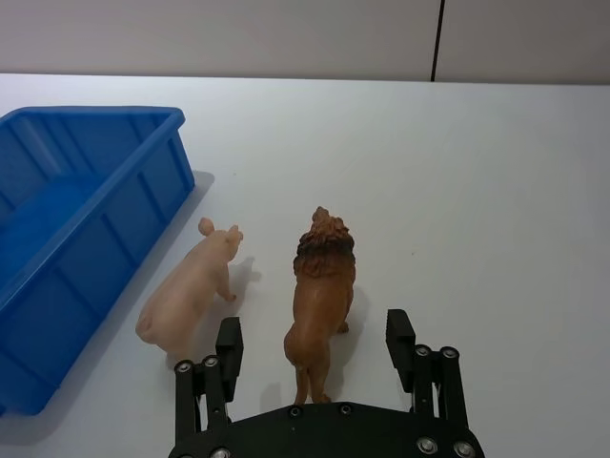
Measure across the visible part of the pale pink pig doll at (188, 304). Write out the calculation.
Physical span ≈ 8.2 cm
Opposite edges: (160, 347), (238, 229)
Span in the image = √((238 − 160)² + (347 − 229)²) = 141 px
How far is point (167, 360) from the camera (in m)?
0.229
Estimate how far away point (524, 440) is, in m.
0.181
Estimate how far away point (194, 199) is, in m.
0.344
